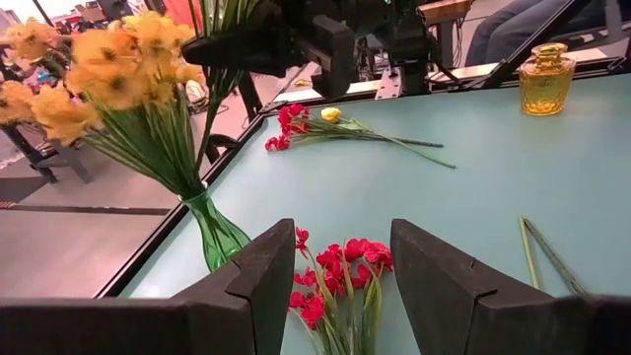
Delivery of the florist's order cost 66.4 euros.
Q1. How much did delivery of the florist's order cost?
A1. 66.4 euros

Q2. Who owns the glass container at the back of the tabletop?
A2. The photo can't tell me who owns it.

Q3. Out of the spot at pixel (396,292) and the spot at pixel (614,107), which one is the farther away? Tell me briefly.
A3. The spot at pixel (614,107).

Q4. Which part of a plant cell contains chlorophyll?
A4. Chlorophyll is found in the chloroplasts.

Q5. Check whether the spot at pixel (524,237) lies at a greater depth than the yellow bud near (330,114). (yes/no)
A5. No.

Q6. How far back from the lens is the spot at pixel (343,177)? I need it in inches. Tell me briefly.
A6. About 20.9 in from the camera.

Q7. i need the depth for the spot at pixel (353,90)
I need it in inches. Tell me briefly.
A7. Depth: 30.8 in.

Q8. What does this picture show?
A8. A robot's black gripper is over a pale green-blue tabletop with red flowers and a small amber glass jar, while another robot arm is next to a bunch of yellow-orange flowers.

